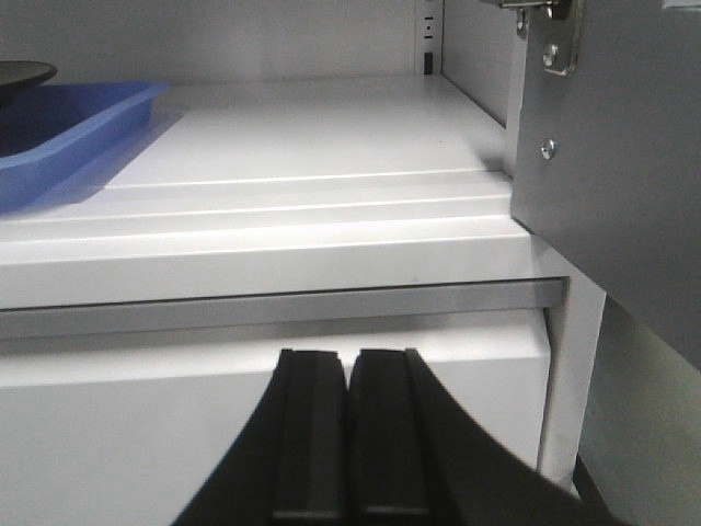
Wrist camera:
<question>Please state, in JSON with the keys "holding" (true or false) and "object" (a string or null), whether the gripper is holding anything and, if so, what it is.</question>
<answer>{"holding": false, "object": null}</answer>
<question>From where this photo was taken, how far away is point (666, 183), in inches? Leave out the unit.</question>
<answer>6.5</answer>
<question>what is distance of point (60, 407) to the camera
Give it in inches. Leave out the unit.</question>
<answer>11.1</answer>
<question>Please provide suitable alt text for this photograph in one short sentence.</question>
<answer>A dark gripper faces an open white metal cabinet with a blue tray on its shelf.</answer>
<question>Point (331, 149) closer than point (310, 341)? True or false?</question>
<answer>False.</answer>
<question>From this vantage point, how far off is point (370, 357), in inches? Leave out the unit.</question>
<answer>4.1</answer>
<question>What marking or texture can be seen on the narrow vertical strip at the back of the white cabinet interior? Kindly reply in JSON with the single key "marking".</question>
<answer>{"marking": "a column of small dark slots or holes"}</answer>
